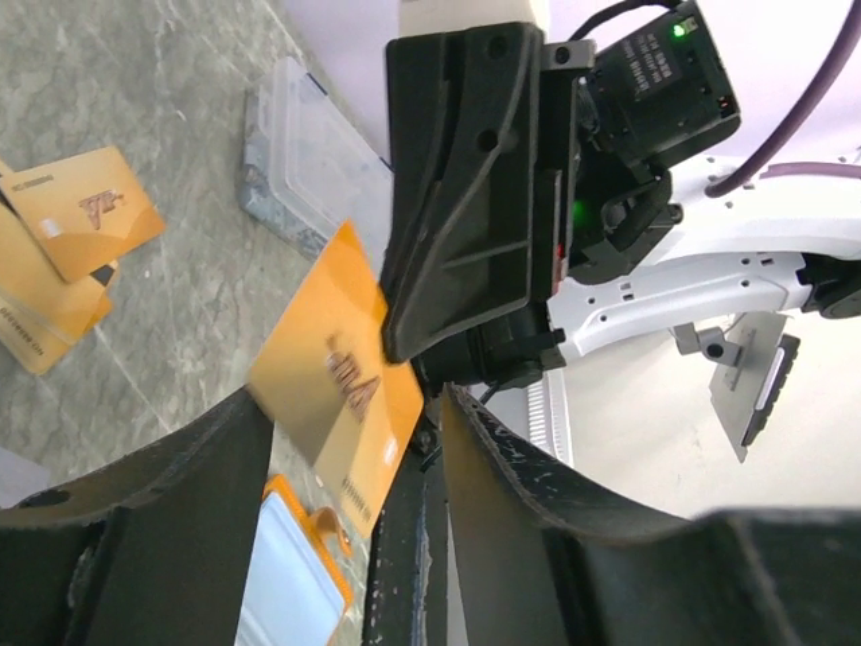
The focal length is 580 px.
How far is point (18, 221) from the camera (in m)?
0.258
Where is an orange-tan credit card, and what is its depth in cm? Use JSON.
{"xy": [77, 198], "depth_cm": 28.9}
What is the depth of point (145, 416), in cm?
29.4
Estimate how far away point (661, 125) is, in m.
0.258
